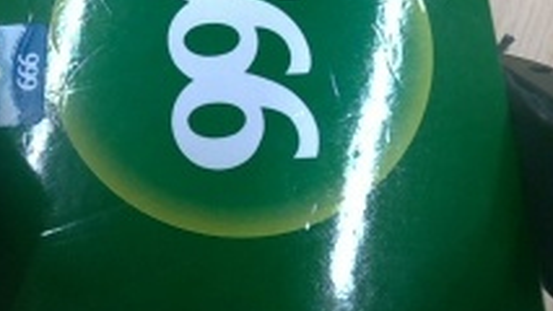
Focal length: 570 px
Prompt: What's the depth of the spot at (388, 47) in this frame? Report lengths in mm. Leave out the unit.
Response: 91

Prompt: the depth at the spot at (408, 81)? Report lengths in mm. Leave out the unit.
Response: 91

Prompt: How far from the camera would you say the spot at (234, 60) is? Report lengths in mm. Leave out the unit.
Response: 89

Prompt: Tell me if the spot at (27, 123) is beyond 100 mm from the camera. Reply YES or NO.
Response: NO

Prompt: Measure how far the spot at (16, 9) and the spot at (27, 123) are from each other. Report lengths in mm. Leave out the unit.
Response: 20

